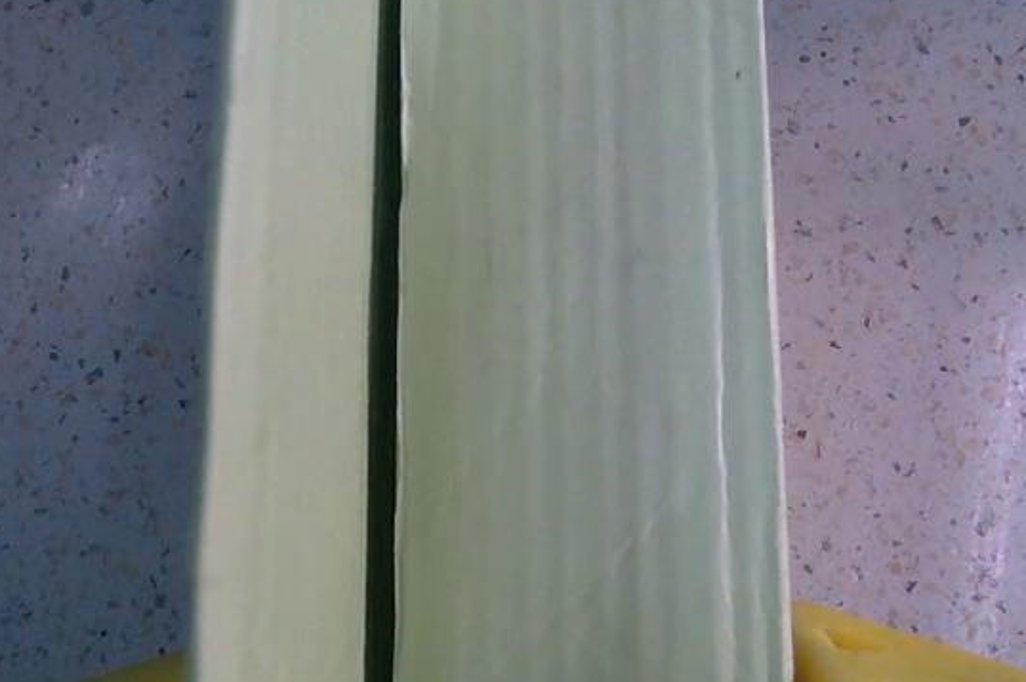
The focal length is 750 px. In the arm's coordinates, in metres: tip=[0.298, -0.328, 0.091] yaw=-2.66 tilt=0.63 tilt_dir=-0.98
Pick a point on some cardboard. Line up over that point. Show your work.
Cardboard: pixel (592, 675)
Spot straight below the gripper: (578, 641)
Error right in the image ≈ 0.003 m
Error up in the image ≈ 0.002 m
Image right, in the arm's axes = (cos(yaw), sin(yaw)) = (cos(-2.66), sin(-2.66)) = (-0.886, -0.463)
Image up, in the arm's axes = (-sin(yaw), cos(yaw)) = (0.463, -0.886)
Move = error right * image right + error up * image up = 0.003 * (-0.886, -0.463) + 0.002 * (0.463, -0.886) = (-0.002, -0.003) m
New position = tip + move = (0.298, -0.328) + (-0.002, -0.003) = (0.296, -0.331) m
Length of the move = sqrt((-0.002)^2 + (-0.003)^2) = 0.004 m
Lined up already (within 0.02 m)? 0.004 < 0.02, so yes
